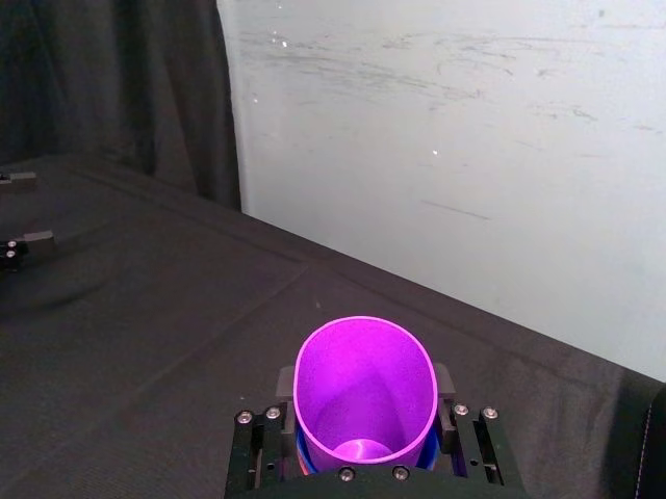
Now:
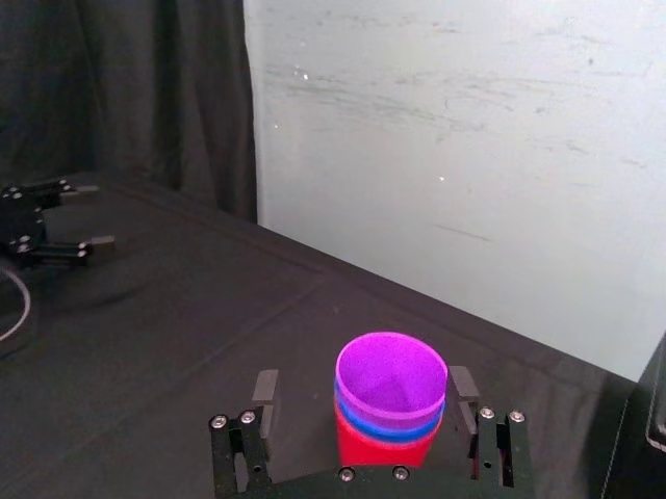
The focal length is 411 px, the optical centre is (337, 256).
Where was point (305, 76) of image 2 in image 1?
[284, 43]
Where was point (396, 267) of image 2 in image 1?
[389, 249]
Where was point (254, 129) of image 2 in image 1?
[232, 104]
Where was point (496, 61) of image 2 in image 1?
[494, 18]
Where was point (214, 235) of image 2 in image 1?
[185, 222]
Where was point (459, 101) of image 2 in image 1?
[453, 65]
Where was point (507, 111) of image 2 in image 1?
[506, 75]
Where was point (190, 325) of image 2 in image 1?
[151, 328]
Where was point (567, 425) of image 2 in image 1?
[582, 436]
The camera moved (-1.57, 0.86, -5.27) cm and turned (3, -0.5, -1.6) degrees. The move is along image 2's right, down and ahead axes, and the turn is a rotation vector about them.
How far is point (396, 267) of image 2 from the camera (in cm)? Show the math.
Match in image 1: (389, 249)
Lens distortion: small
With the camera's turn undone = (389, 249) rotated by (-3, 0.5, 1.6) degrees = (393, 272)
Disparity in y = 272 - 267 = 5 px, too small to triangulate
Estimated depth: about 85.6 cm
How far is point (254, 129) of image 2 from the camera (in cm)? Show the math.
Match in image 1: (232, 104)
Lens distortion: small
With the camera's turn undone = (232, 104) rotated by (-3, 0.5, 1.6) degrees = (242, 126)
Disparity in x = 242 - 254 = -12 px
Pixels from centre = 242 - 337 = -95 px
Depth = (focal length * move right - pixels from centre * move ahead) / disparity = (411 * (-1.57) - (-95) * (-5.27)) / (-12) = (-645.27 - 500.65) / (-12) = -1145.92 / (-12) = 95.5 cm
